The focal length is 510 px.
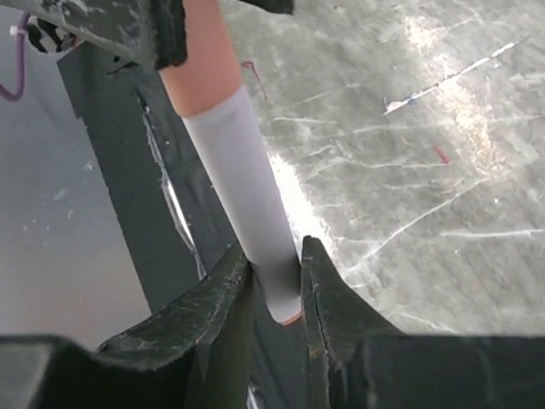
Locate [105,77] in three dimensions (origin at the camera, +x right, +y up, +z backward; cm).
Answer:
(-15.0, 11.4, -45.6)

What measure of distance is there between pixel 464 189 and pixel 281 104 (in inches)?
6.04

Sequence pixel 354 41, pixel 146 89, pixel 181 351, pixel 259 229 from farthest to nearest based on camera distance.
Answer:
pixel 146 89
pixel 354 41
pixel 259 229
pixel 181 351

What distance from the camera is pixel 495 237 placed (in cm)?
33.3

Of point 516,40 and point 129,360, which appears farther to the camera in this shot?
point 516,40

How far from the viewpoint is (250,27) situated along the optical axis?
16.47 inches

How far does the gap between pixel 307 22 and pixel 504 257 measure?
0.764ft

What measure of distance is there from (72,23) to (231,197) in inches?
1.94

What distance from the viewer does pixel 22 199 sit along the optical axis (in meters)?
0.47

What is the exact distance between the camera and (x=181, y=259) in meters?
0.41

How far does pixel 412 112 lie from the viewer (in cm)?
36.3

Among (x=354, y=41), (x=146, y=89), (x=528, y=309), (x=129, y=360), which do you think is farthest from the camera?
(x=146, y=89)

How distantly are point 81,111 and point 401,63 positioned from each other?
28.3cm

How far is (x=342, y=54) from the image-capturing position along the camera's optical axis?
387mm

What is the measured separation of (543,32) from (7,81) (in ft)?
1.55

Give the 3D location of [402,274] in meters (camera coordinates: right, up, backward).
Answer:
(0.091, -0.049, -0.350)

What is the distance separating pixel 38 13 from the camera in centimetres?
7.4

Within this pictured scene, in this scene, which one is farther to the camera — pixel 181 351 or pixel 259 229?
pixel 259 229

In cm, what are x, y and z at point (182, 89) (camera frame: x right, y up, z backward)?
(-1.5, 1.9, -8.4)

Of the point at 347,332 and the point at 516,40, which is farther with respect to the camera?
the point at 516,40

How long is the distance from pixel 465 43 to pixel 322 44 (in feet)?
0.35

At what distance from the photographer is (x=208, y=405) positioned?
7.0 cm

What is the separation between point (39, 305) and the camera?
44.5cm
